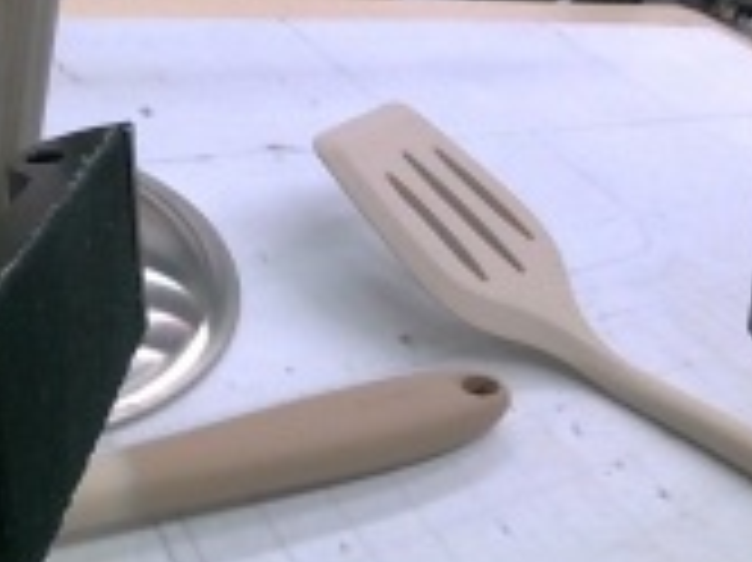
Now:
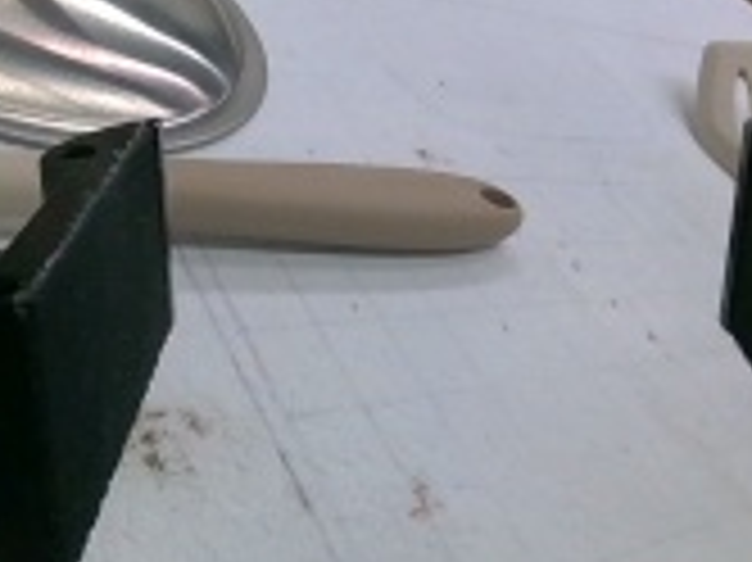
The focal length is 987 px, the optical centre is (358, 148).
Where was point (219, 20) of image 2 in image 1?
[184, 239]
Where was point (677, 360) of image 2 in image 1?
[693, 516]
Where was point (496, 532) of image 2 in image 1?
out of view
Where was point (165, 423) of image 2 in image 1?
out of view
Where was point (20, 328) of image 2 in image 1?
on the gripper
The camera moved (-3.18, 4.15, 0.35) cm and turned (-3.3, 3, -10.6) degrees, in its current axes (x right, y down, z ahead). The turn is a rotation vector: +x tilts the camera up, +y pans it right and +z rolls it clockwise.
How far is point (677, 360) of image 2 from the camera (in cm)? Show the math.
Same point in image 1: (693, 516)
Lens distortion: small
Corrected for the turn = (693, 516) rotated by (3.3, -3, 10.6) degrees = (565, 496)
Shift in y = 496 - 360 = 136 px
Pixels from centre = 496 - 148 = 348 px
Depth = (focal length × move down - pixels from centre × move ahead) / shift = (987 × 4.15 - 348 × 0.35) / 136 = (4096.05 - 121.8) / 136 = 3974.25 / 136 = 29.2 cm
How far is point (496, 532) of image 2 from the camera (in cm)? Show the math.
Same point in image 1: out of view, so can't triangulate
Estimated depth ≈ 20.2 cm
